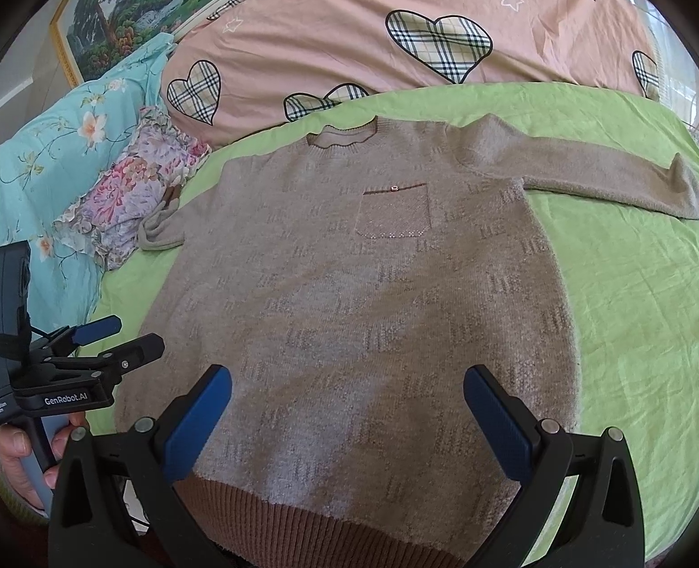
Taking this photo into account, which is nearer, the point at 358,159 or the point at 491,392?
the point at 491,392

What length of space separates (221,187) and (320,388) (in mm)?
421

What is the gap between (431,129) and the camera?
1.227ft

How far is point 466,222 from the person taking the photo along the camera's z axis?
252 millimetres

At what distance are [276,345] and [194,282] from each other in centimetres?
18.6

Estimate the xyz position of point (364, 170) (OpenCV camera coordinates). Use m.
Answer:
(0.022, -0.159, 0.366)

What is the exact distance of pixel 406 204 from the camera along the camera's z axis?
0.298 m

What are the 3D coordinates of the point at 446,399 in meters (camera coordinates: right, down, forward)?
(0.059, 0.070, 0.150)

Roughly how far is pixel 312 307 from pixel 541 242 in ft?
0.675

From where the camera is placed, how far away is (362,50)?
41.3 cm

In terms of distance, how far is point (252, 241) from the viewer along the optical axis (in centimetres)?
34.5

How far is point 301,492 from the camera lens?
14.2cm

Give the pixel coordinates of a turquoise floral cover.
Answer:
[40, 161]

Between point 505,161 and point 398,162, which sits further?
point 398,162

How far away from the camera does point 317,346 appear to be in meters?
0.210

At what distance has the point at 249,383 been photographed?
202mm

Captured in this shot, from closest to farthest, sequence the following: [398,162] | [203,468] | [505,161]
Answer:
1. [203,468]
2. [505,161]
3. [398,162]

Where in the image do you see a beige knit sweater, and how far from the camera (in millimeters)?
[372, 283], 243 millimeters

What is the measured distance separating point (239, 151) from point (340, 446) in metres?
0.637
